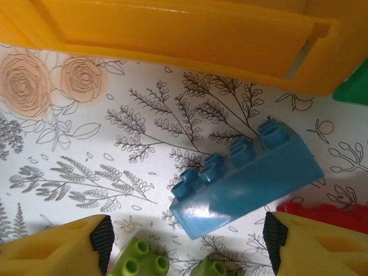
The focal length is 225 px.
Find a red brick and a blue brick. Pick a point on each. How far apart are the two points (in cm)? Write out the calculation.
Red brick: at (322, 210), depth: about 11.6 cm
Blue brick: at (247, 178), depth: about 10.0 cm
Gap across the image: about 4.8 cm
Depth gap = 11.6 - 10.0 = 1.6 cm
Straight-line distance = sqrt(gap across the image^2 + depth gap^2) = sqrt(4.8^2 + 1.6^2) = 5.1 cm
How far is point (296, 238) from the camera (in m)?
0.069
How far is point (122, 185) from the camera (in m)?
0.142
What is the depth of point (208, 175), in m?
0.107
